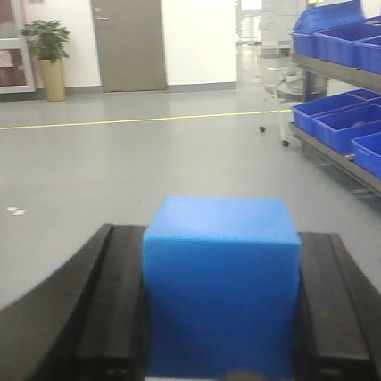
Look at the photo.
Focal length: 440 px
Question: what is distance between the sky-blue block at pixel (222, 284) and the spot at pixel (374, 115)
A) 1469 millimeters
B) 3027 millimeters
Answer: B

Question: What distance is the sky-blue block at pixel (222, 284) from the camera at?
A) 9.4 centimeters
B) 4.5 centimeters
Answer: A

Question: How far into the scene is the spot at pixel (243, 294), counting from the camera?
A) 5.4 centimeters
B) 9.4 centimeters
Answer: B

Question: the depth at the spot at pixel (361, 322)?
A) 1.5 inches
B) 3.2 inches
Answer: B

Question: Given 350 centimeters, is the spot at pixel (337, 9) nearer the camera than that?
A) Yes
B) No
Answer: A

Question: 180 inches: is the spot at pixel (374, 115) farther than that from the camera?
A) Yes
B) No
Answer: B

